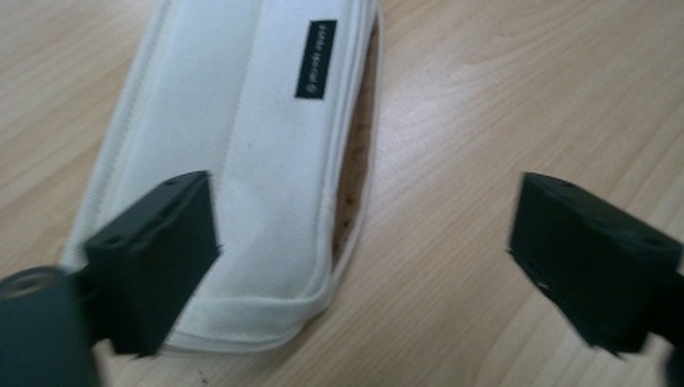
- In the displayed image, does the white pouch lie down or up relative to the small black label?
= down
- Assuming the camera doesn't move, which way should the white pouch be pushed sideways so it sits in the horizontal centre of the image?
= right
